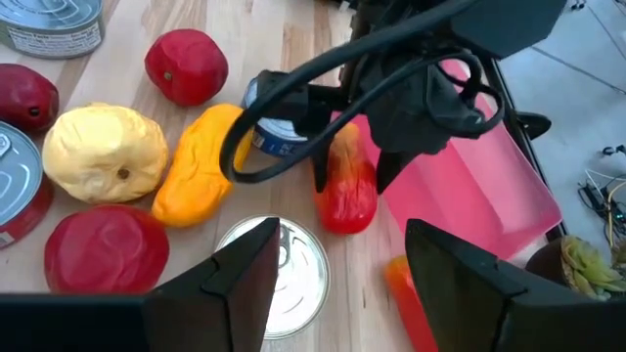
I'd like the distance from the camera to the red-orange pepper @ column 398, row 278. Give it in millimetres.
Estimated at 280 millimetres.

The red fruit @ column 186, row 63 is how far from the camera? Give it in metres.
The red fruit @ column 186, row 63 sits about 0.261 metres away.

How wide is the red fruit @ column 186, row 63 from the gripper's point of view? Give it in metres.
Around 0.062 metres across.

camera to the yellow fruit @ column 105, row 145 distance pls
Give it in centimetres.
19.4 centimetres or so.

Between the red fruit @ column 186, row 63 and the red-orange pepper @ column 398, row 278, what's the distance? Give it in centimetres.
The distance is about 25.6 centimetres.

